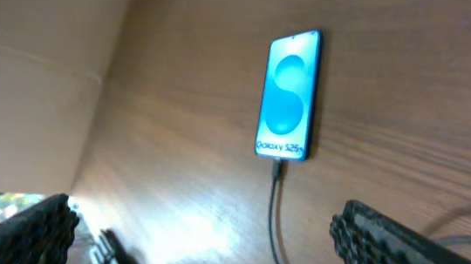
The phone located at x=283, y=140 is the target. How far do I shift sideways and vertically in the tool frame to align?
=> 8.8 centimetres to the right, 10.5 centimetres down
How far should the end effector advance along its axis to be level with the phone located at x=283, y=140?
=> 22.0 centimetres
